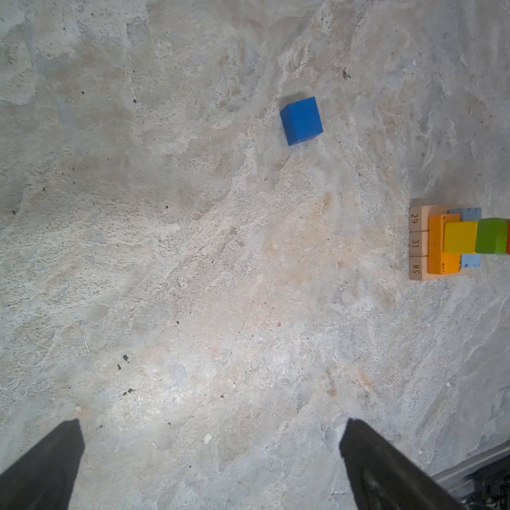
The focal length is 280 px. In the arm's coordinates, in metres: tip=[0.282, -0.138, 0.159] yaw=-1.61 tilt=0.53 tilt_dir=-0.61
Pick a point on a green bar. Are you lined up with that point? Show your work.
Green bar: at (491, 232)
Where the gripper would land: (155, 332)
Gap right in the picture ~ 0.295 m
Gap up in the picture ~ 0.080 m
Picture right, in the arm's axes = (cos(yaw), sin(yaw)) = (cos(-1.61), sin(-1.61)) = (-0.039, -0.999)
Picture up, in the arm's axes = (-sin(yaw), cos(yaw)) = (0.999, -0.039)
Move = gap right * picture right + gap up * picture up = 0.295 * (-0.039, -0.999) + 0.080 * (0.999, -0.039) = (0.068, -0.298) m
New position = tip + move = (0.282, -0.138) + (0.068, -0.298) = (0.350, -0.436) m
Distance to move = sqrt(0.068**2 + (-0.298)**2) = 0.306 m
Lined up (within 0.02 m)? 0.306 >= 0.02, so no
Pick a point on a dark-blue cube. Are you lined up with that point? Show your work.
Dark-blue cube: at (299, 114)
Where the gripper would land: (155, 332)
Gap right in the picture ~ 0.125 m
Gap up in the picture ~ 0.178 m
Picture right, in the arm's axes = (cos(yaw), sin(yaw)) = (cos(-1.61), sin(-1.61)) = (-0.039, -0.999)
Picture up, in the arm's axes = (-sin(yaw), cos(yaw)) = (0.999, -0.039)
Move = gap right * picture right + gap up * picture up = 0.125 * (-0.039, -0.999) + 0.178 * (0.999, -0.039) = (0.173, -0.132) m
New position = tip + move = (0.282, -0.138) + (0.173, -0.132) = (0.455, -0.270) m
Distance to move = sqrt(0.173**2 + (-0.132)**2) = 0.218 m
Lined up (within 0.02 m)? 0.218 >= 0.02, so no
